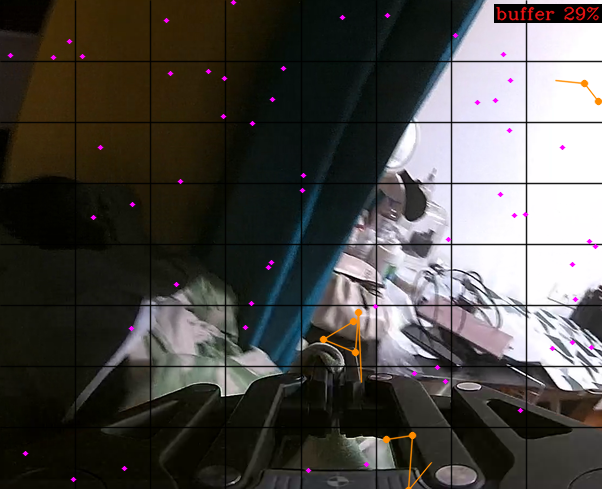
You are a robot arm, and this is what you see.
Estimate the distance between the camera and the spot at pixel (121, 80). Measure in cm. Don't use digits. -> Forty-one centimetres
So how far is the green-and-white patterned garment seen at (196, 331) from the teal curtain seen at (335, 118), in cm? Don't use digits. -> Twenty-seven centimetres
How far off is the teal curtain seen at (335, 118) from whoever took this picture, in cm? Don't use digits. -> Thirty-nine centimetres
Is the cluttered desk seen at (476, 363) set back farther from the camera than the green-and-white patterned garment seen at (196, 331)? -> Yes
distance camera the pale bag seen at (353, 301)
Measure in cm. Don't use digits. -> Seventy-seven centimetres
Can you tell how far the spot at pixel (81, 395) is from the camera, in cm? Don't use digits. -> Twenty-four centimetres
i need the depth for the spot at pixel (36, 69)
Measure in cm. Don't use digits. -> Thirty-eight centimetres
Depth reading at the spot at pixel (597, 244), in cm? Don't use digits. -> One hundred fifty-eight centimetres
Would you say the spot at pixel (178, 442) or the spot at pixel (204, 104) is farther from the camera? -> The spot at pixel (204, 104)
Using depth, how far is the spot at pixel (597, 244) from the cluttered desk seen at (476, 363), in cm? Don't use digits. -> One hundred twenty-three centimetres
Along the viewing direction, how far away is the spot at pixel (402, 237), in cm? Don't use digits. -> One hundred fifteen centimetres
